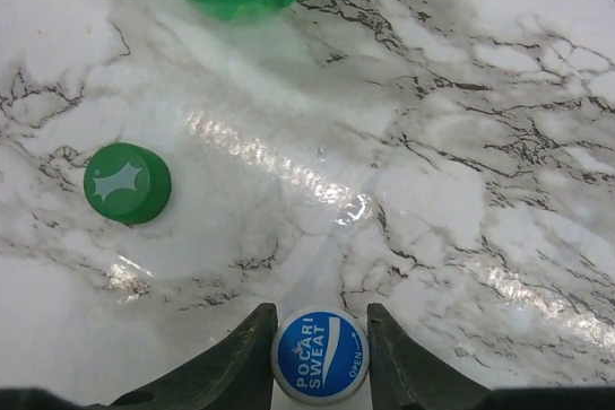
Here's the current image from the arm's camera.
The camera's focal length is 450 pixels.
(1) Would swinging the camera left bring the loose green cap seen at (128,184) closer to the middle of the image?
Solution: yes
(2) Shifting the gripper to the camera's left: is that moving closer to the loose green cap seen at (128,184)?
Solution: yes
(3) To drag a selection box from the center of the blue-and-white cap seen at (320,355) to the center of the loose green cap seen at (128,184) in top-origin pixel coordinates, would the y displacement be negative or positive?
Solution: negative
